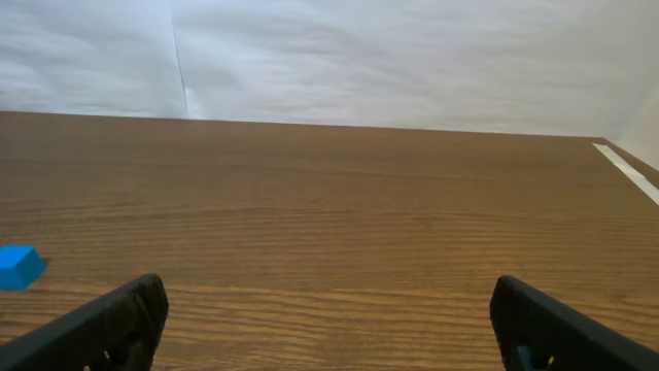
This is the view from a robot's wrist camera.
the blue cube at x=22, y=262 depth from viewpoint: 28.9 cm
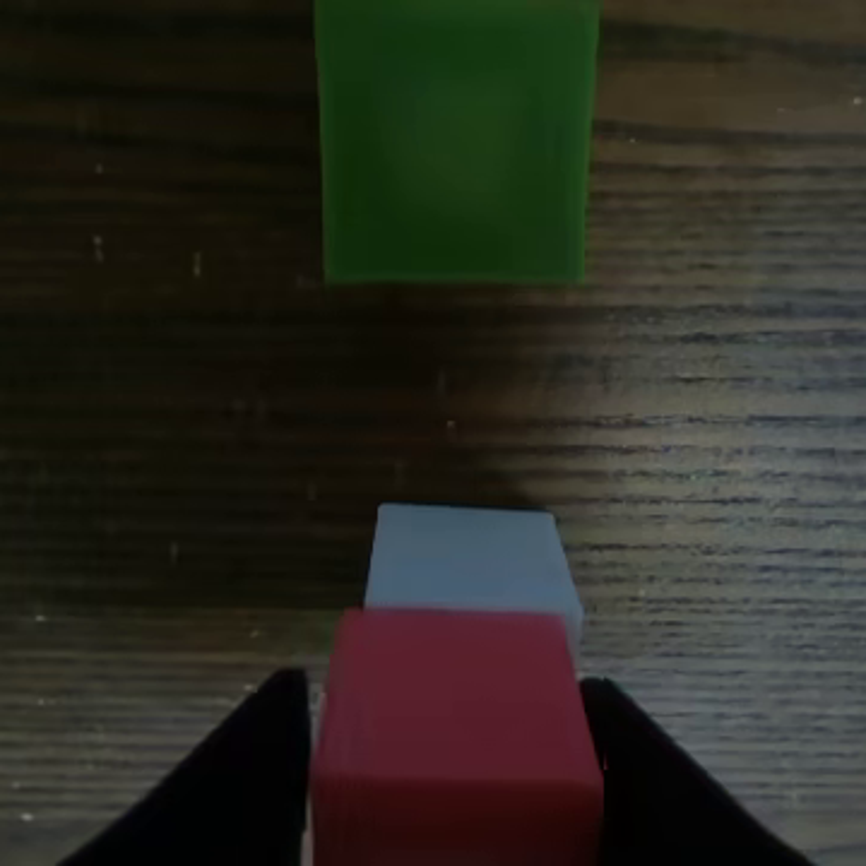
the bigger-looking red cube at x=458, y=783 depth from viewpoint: 6.7 cm
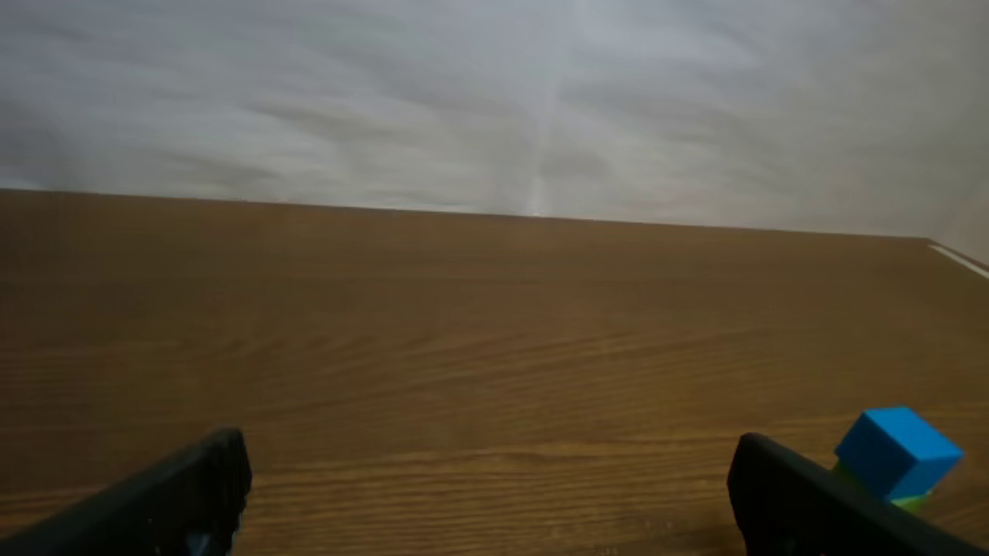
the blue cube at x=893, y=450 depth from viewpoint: 22.7 cm
